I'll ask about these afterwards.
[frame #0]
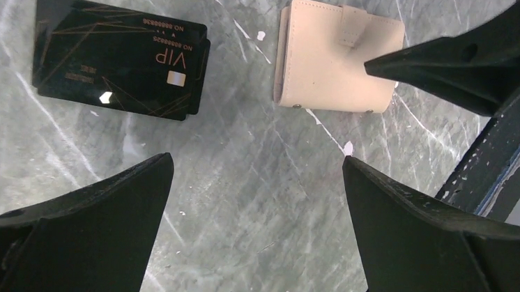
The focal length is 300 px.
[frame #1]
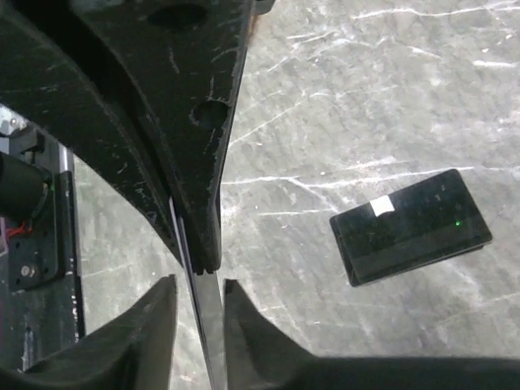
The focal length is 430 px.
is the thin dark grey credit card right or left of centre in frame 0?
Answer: left
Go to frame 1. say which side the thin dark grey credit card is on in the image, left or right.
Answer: right
